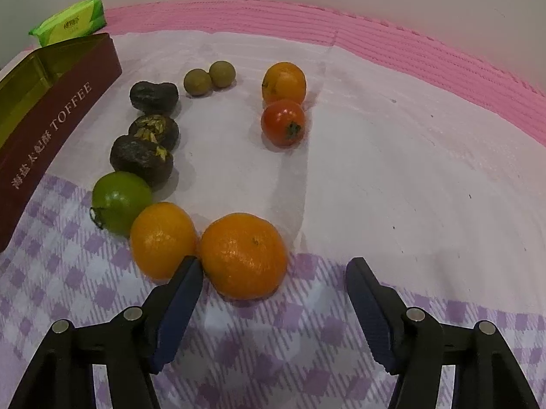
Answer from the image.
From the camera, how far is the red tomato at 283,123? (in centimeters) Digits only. 16.7
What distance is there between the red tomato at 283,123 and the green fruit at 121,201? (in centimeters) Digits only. 10.8
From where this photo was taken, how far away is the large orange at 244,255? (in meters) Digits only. 0.109
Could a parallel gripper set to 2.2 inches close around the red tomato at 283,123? Yes.
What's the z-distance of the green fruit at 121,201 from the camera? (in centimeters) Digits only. 12.2
